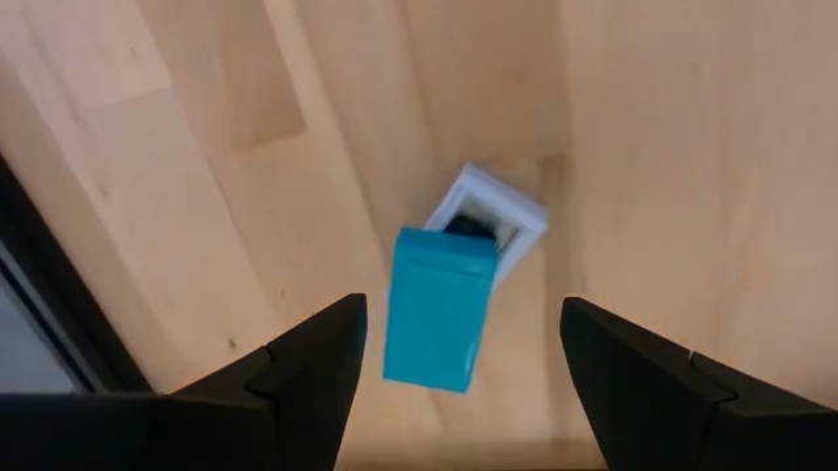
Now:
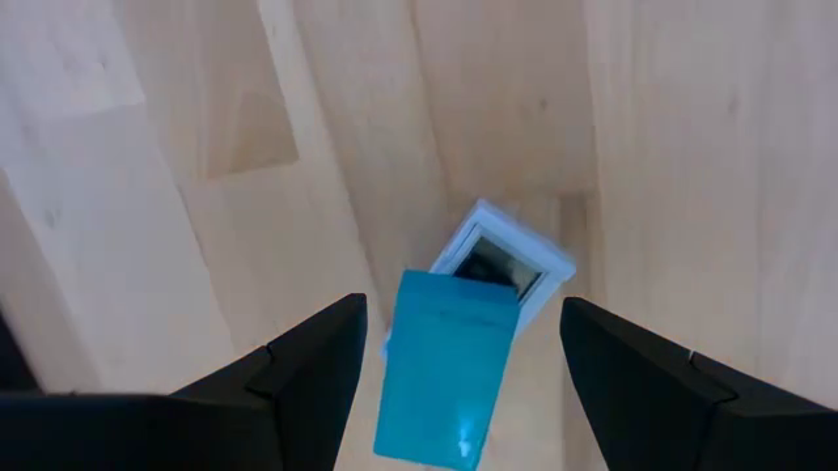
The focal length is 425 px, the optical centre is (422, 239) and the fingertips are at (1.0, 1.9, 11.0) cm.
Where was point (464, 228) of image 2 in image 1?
[452, 191]
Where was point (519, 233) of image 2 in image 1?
[500, 196]
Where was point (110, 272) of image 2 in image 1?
[157, 234]
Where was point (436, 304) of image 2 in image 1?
[429, 258]
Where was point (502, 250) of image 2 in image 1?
[485, 210]
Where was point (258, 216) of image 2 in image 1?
[276, 182]
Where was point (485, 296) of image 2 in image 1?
[471, 250]
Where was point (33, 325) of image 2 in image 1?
[97, 274]
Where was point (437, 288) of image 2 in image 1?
[430, 244]
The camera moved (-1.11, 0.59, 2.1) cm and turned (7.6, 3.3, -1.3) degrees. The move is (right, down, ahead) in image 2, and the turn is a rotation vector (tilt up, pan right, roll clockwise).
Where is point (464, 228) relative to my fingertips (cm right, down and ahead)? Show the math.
Same point in image 1: (452, 191)
Lens distortion: small
Corrected for the turn = (452, 191) rotated by (-7.6, -3.3, 1.3) degrees = (428, 248)
Disparity in x = 428 - 464 = -36 px
Pixels from centre = 428 - 422 = 6 px
Depth = (focal length · move right - pixels from centre · move ahead) / disparity = (425 · (-1.11) - 6 · 2.1) / (-36) = (-471.75 - 12.6) / (-36) = -484.35 / (-36) = 13.5 cm
Right of the camera = (x - centre x) · depth / focal length = (464 - 422) · 13.5 / 425 = 1.3 cm
Down from the camera = (y - centre y) · depth / focal length = (228 - 239) · 13.5 / 425 = -0.3 cm
Offset = (right, down, depth) - fingertips = (1.3, -0.3, 13.5) - (1.0, 1.9, 11.0) = (0.3, -2.2, 2.5) cm
If I closed now, would that point be between the fingertips? no
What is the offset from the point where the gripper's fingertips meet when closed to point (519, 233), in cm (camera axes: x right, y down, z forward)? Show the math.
Same point in image 1: (500, 196)
Lens distortion: small
Corrected for the turn = (500, 196) rotated by (-7.6, -3.3, 1.3) degrees = (475, 254)
Disparity in x = 475 - 519 = -44 px
Pixels from centre = 475 - 422 = 53 px
Depth = (focal length · move right - pixels from centre · move ahead) / disparity = (425 · (-1.11) - 53 · 2.1) / (-44) = (-471.75 - 111.3) / (-44) = -583.05 / (-44) = 13.3 cm
Right of the camera = (x - centre x) · depth / focal length = (519 - 422) · 13.3 / 425 = 3.0 cm
Down from the camera = (y - centre y) · depth / focal length = (233 - 239) · 13.3 / 425 = -0.2 cm
Offset = (right, down, depth) - fingertips = (3.0, -0.2, 13.3) - (1.0, 1.9, 11.0) = (2.0, -2.1, 2.3) cm
If I closed now, would that point be between the fingertips? no
